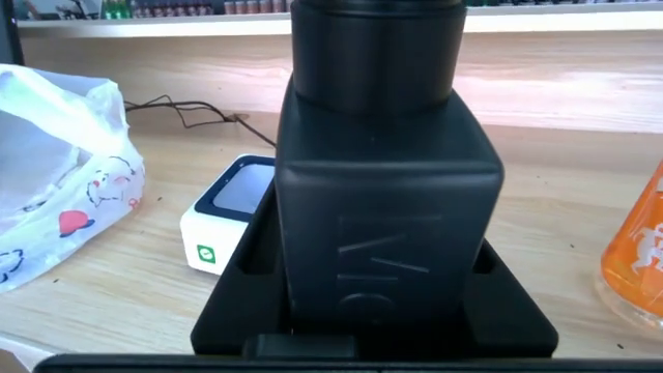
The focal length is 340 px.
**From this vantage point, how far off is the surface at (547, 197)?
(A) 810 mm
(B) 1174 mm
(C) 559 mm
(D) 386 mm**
D

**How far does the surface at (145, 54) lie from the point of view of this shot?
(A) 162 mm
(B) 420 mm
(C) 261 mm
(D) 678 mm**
D

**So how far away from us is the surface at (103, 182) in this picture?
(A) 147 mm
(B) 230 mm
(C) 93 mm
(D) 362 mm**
D

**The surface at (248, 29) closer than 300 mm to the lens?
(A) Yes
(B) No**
B

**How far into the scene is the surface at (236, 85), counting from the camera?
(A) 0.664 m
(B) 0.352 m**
A

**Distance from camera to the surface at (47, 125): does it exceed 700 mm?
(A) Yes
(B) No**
B

